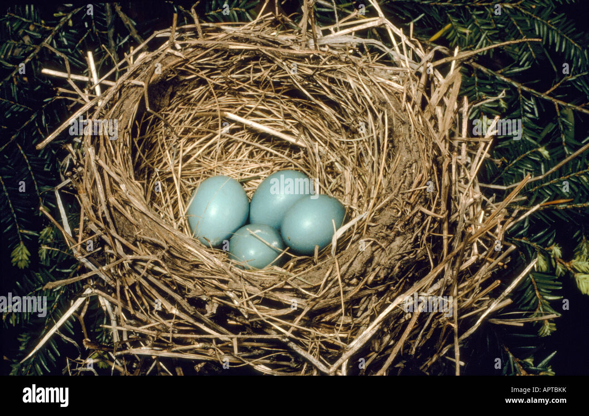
**Question:** To pick up the blue egg near [217, 209], how wide is it across? Give it in cm.
**Answer:** 2.2 centimeters.

**Question:** Estimate depth: the blue egg near [217, 209]. Give it in cm.
**Answer:** 20.2 centimeters.

